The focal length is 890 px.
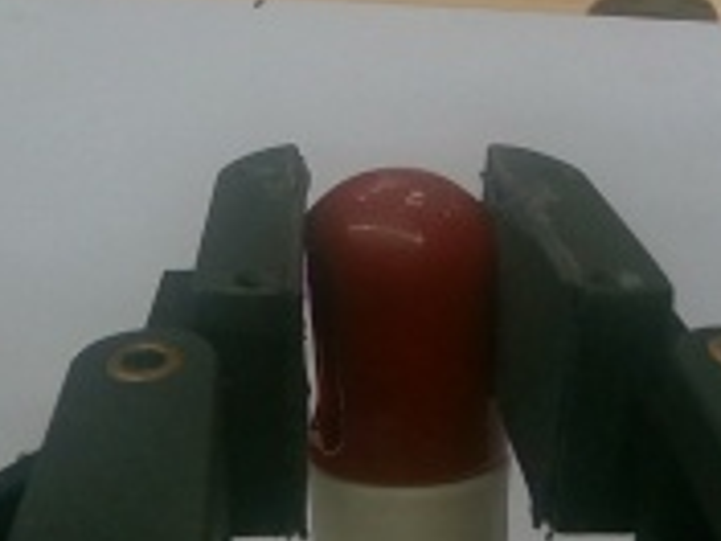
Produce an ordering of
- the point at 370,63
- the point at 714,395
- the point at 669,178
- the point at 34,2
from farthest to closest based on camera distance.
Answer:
the point at 34,2 > the point at 370,63 > the point at 669,178 > the point at 714,395

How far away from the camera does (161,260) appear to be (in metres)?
0.304

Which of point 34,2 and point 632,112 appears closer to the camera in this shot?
point 632,112

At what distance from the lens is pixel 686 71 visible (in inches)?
11.68

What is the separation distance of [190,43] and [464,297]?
0.298 metres

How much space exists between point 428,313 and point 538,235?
0.56 inches

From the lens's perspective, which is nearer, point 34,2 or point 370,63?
point 370,63

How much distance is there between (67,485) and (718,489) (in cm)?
4.5

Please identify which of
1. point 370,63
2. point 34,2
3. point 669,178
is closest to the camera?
point 669,178

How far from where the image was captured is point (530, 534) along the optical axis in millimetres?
230

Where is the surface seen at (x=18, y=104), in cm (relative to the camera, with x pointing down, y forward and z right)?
(-7.0, 36.6, -14.4)

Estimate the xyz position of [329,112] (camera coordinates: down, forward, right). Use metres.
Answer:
(-0.058, 0.324, -0.011)

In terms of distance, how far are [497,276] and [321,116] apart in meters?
0.237

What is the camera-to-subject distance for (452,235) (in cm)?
9.1

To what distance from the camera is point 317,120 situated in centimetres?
32.3

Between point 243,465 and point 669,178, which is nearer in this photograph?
point 243,465

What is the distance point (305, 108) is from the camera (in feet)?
1.075

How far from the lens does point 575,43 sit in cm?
31.4

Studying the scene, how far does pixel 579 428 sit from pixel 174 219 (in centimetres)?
25.0

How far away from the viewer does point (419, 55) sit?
32.9cm

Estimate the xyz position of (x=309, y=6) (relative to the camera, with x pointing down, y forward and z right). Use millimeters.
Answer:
(-108, 357, -21)

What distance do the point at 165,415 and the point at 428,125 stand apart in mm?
253

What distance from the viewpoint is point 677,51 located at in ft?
0.993
